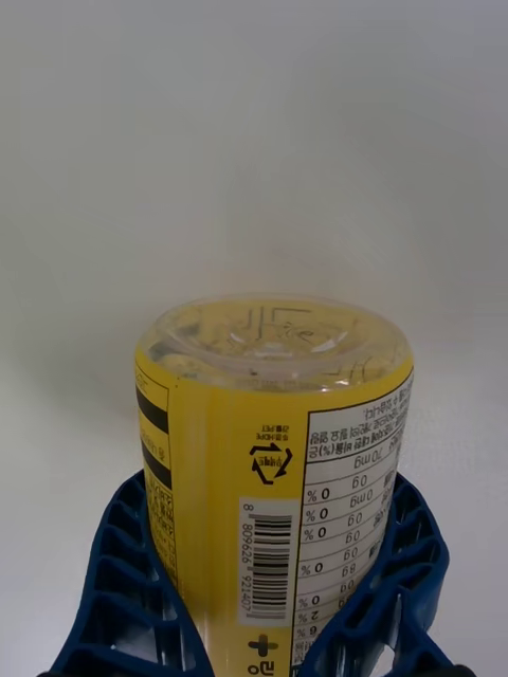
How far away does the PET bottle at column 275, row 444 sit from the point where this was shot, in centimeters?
7.6 cm.
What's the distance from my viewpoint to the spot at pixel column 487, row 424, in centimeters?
13.6 cm.
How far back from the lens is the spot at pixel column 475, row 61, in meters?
0.108 m.
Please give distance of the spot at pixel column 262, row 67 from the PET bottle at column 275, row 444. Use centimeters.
10.2 cm.
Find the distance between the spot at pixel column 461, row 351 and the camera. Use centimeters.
13.0 cm.
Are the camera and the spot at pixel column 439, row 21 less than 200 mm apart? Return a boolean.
True
